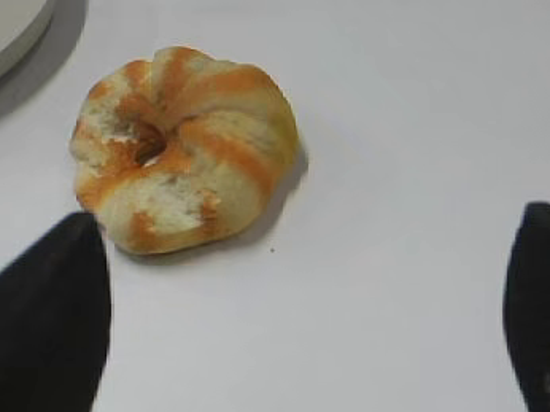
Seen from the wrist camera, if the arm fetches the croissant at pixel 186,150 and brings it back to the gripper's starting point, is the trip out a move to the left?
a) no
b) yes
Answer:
b
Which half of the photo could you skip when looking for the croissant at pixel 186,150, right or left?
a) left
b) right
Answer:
b
